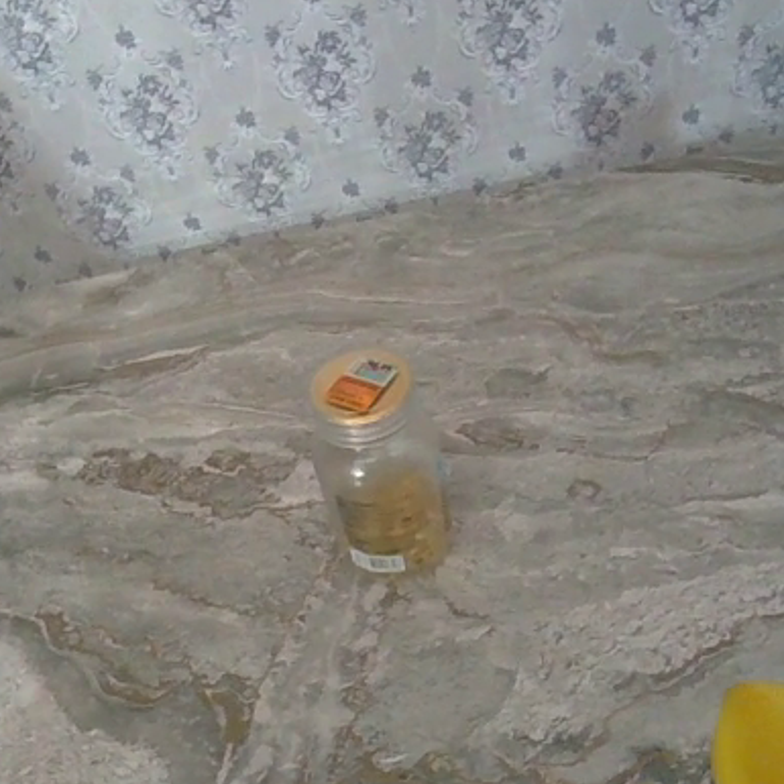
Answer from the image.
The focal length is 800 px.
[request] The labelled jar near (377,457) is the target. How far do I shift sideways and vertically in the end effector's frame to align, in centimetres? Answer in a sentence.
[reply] Aligning the claw with the labelled jar near (377,457) in the gripper frame takes 2.3 centimetres right and 6.1 centimetres down.
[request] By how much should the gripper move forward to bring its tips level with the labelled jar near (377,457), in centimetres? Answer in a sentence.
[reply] The approach depth from the fingertips to the labelled jar near (377,457) is about 18.8 centimetres.
